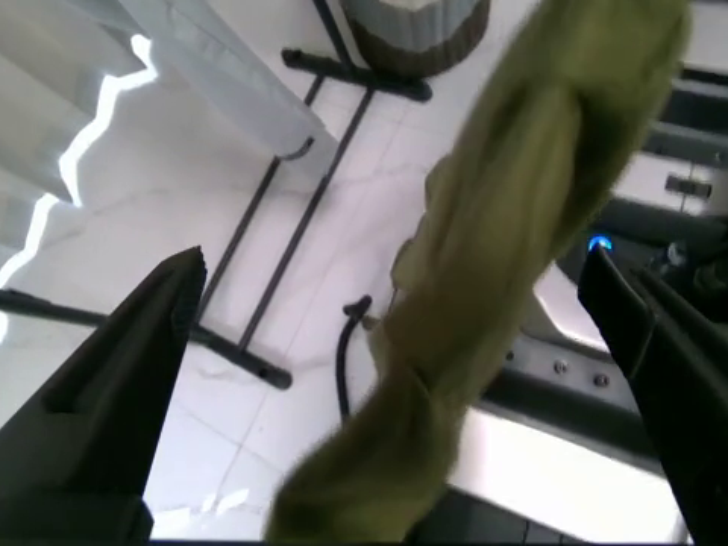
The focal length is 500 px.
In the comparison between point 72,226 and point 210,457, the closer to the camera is point 210,457.
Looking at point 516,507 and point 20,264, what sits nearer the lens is point 516,507.
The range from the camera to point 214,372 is 44 inches.
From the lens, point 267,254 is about 46 inches away.
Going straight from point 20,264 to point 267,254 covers 29 inches.
